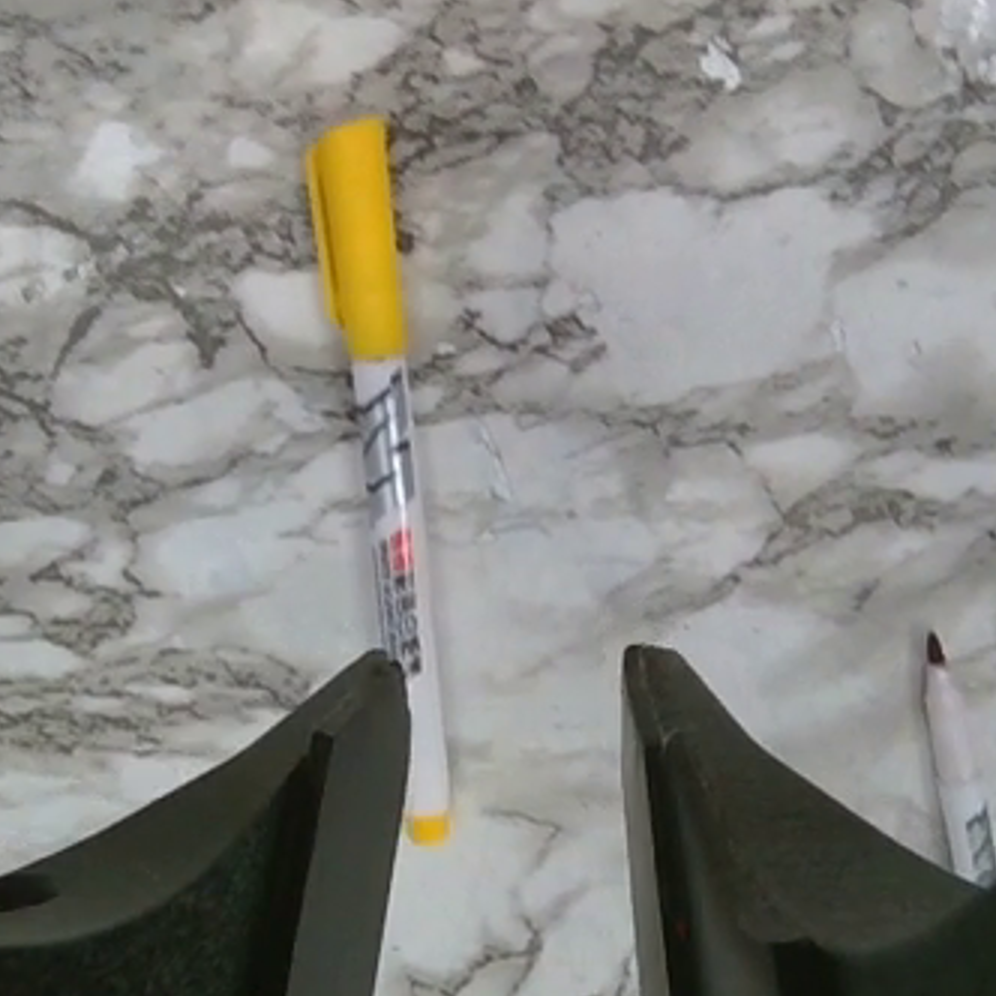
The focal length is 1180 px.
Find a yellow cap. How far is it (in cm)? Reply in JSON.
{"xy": [349, 166], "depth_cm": 20.4}
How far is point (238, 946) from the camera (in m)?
0.073
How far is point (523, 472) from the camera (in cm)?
23.4
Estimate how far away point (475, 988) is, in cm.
26.2
